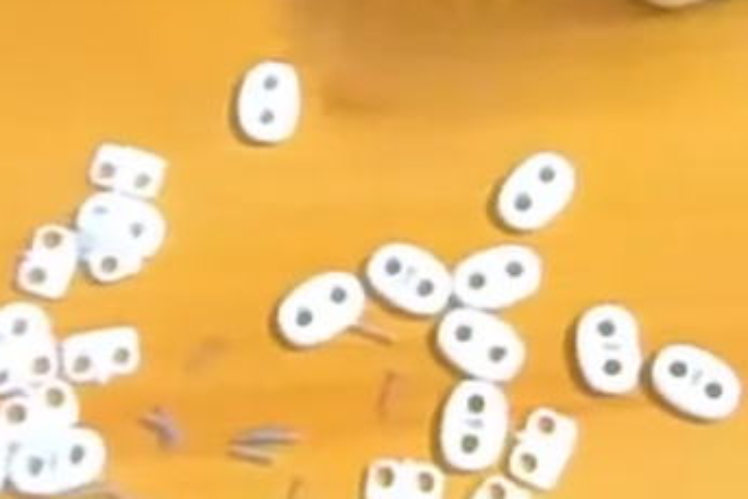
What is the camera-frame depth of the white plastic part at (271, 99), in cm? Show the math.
Edges: (267, 60), (267, 147)
Actual span parallel to the image plane ≈ 2.3 cm
Apparent span = 147 - 60 = 87 px
Focal length ≈ 1700 px
Distance = focal length · actual span / apparent span = 1700 · 2.3 / 87 = 44.9 cm
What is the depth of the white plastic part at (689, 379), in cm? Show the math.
Edges: (647, 382), (741, 382)
Actual span parallel to the image plane ≈ 2.4 cm
Apparent span = 741 - 647 = 94 px
Distance = focal length · actual span / apparent span = 1700 · 2.4 / 94 = 43.4 cm
